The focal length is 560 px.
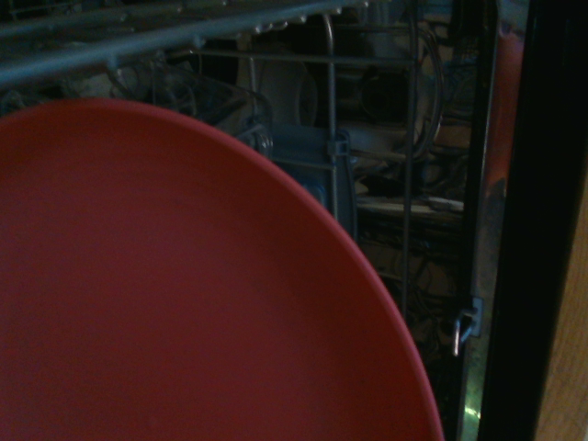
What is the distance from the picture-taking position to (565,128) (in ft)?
0.851

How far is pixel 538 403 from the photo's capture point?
31.3cm

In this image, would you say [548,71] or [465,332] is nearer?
[548,71]

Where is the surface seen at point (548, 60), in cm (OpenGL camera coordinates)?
(11.6, 7.1, -25.6)

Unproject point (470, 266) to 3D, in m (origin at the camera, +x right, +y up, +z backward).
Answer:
(0.102, -0.030, -0.326)

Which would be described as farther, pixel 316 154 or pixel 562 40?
pixel 316 154

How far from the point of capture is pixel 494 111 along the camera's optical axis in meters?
0.284

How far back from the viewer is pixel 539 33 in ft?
0.842

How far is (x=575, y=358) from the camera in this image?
0.289 metres

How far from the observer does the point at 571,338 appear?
28.7 cm

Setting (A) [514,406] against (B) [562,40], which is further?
(A) [514,406]

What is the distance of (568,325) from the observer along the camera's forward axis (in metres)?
0.285

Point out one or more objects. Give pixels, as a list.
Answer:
- plate (184, 295)

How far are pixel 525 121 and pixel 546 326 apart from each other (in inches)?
4.30

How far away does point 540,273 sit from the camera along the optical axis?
292mm

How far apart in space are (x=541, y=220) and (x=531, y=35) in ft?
0.297

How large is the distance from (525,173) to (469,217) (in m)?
0.043

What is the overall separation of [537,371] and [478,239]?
0.078 meters
